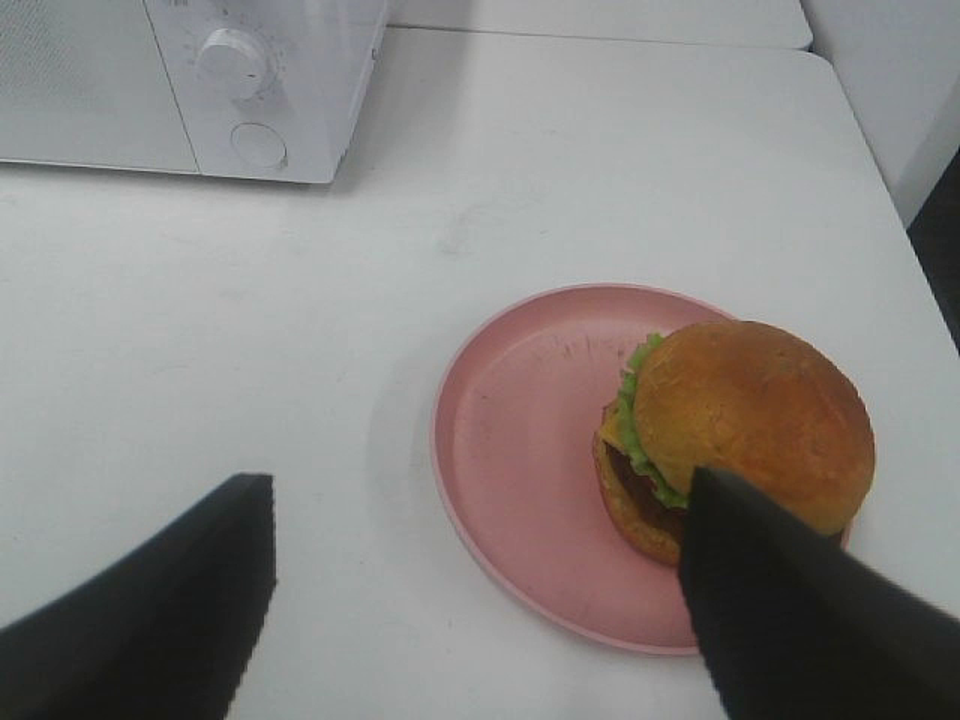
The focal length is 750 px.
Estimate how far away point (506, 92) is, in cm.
62.2
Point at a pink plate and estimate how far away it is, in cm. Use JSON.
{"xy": [528, 386], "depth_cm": 42.5}
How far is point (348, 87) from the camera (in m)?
0.536
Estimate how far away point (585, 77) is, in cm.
63.9
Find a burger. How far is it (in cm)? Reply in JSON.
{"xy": [738, 396], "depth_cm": 31.2}
